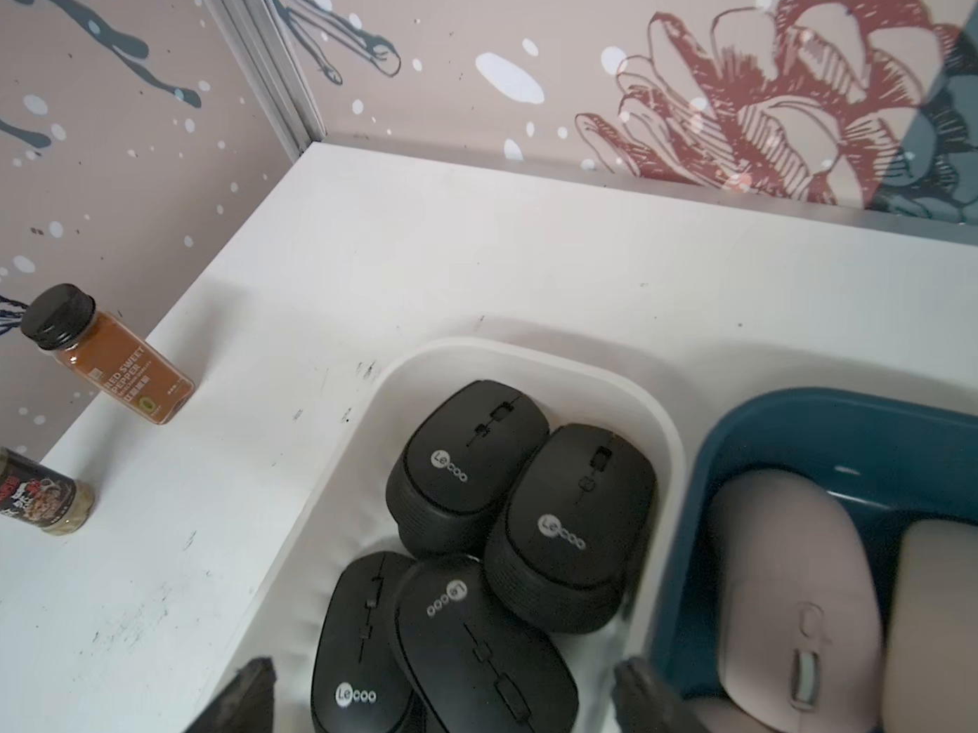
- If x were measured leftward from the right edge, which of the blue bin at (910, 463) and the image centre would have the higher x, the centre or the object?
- The centre
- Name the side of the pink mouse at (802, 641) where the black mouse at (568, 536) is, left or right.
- Left
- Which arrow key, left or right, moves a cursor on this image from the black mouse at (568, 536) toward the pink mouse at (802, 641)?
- Right
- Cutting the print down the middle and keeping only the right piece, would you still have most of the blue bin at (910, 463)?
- Yes
